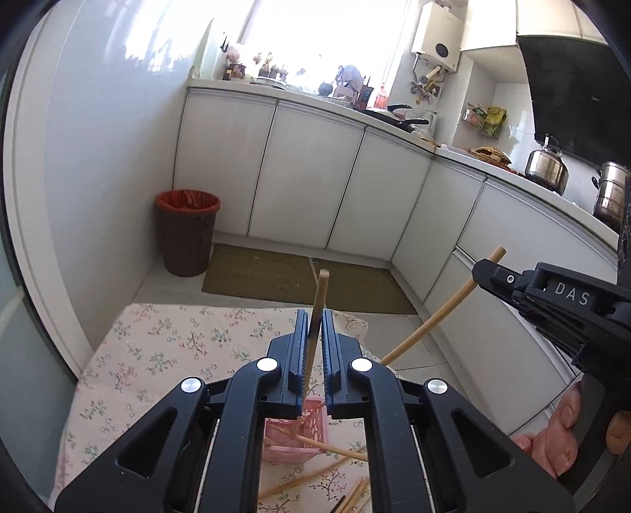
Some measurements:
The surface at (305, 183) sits 41.1in from the camera.
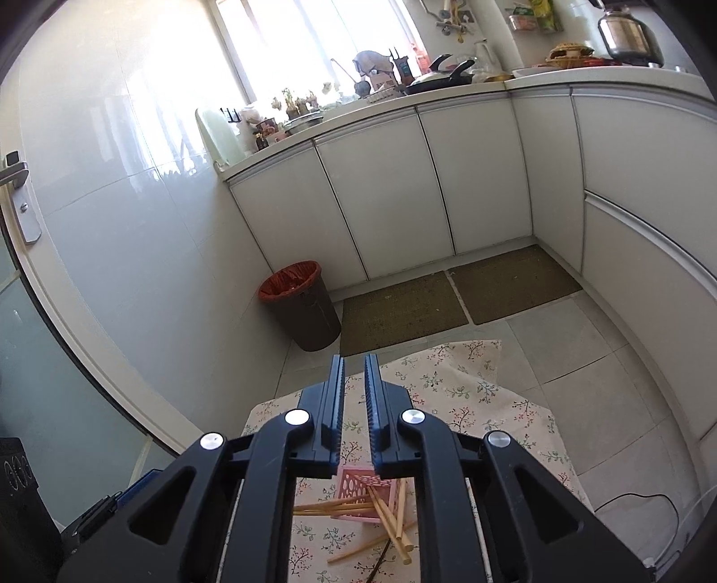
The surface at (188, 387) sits 23.2in from the camera.
